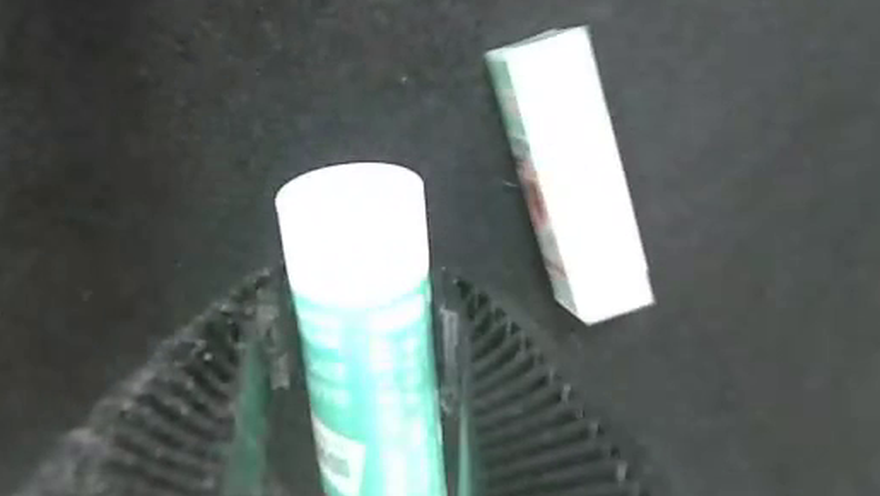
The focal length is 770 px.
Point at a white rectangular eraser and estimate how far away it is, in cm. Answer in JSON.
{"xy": [568, 173], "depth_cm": 18.1}
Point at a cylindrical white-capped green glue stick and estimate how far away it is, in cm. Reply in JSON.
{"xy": [368, 378], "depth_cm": 12.4}
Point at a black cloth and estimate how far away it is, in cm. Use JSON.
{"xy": [105, 45], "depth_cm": 17.0}
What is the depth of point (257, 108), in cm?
17.5
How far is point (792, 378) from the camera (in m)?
0.21
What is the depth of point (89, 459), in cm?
9.2
